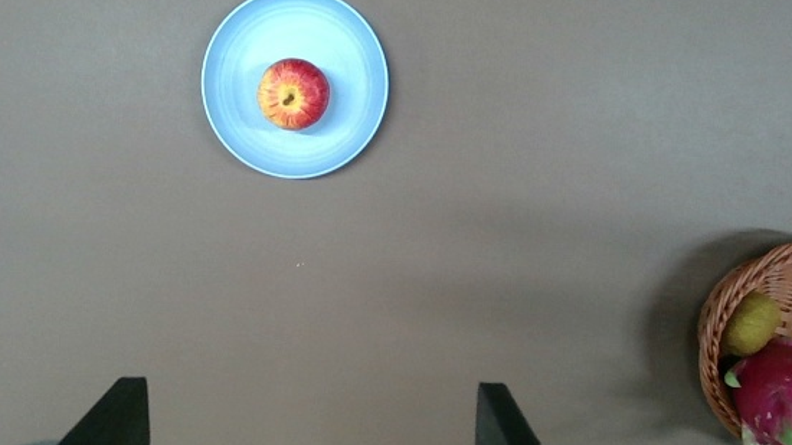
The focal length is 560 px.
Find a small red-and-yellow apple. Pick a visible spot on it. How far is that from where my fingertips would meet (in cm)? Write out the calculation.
Where the fingertips would meet: pixel (313, 414), depth ≈ 16.4 cm
Small red-and-yellow apple: pixel (294, 92), depth ≈ 55.1 cm
Forward = object depth - fingertip depth = 55.1 - 16.4 = 38.7 cm
Right of the fingertips ≈ -4.3 cm
Down from the fingertips ≈ -17.1 cm
Distance = √(forward² + right² + down²) = √(38.7² + (-4.3)² + (-17.1)²) = 42.5 cm
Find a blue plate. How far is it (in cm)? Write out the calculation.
Position in the image: (284, 23)
Opposite edges: (228, 16), (360, 148)
Size in pixels = √((360 - 228)² + (148 - 16)²) = 187 px
True size ≈ 19.8 cm
Depth = focal length × true size / size in pixels = 560 × 19.8 / 187 = 59.3 cm
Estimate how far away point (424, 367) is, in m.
0.66
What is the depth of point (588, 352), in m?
0.65
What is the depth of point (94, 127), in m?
0.63
